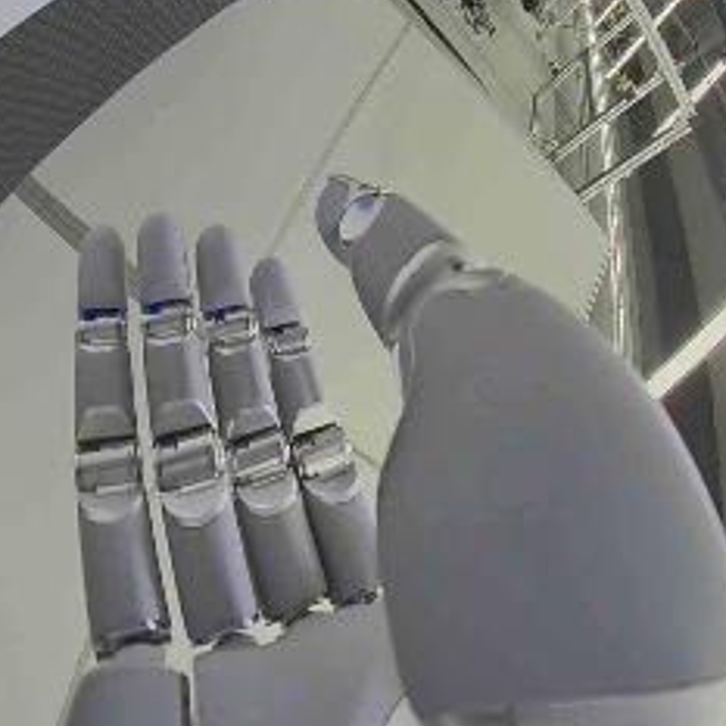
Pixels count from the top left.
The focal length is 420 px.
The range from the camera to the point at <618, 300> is 190.2cm.
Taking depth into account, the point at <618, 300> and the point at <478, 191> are 128.0cm apart.
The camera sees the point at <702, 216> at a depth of 176.3cm.
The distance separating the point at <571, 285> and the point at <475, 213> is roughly 37.1cm.
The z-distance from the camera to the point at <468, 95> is 107.6cm.
